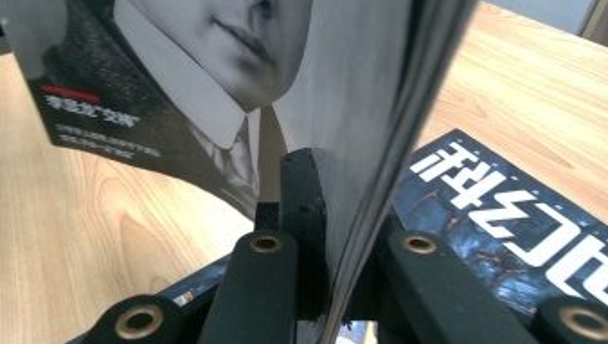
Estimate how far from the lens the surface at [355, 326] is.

17.3 centimetres

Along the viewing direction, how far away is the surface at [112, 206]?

26.8 centimetres

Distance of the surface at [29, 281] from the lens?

22.8 centimetres

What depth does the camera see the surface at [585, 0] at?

129.5 centimetres

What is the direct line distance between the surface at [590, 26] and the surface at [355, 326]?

159.4 centimetres

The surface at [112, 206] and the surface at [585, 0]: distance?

158.7 centimetres

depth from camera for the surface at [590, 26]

133.0 centimetres

